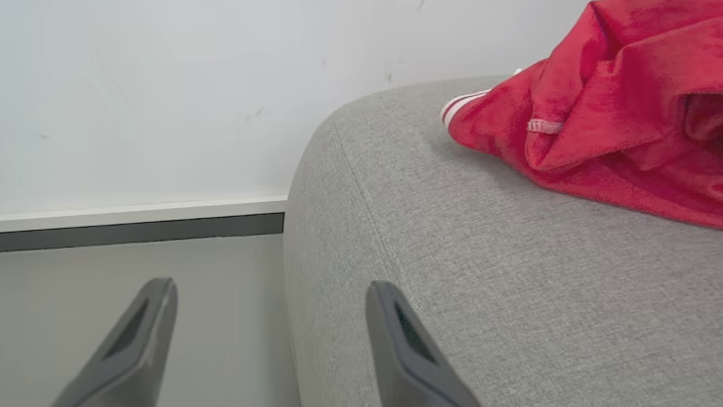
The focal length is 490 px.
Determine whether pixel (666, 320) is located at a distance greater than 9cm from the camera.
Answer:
yes
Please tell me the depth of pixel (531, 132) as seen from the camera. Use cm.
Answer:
27.6cm
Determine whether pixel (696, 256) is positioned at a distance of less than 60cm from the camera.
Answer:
yes
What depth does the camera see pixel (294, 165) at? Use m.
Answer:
0.741m
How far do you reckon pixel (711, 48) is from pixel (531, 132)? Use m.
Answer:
0.079m
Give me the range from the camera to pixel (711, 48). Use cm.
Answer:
22.8cm
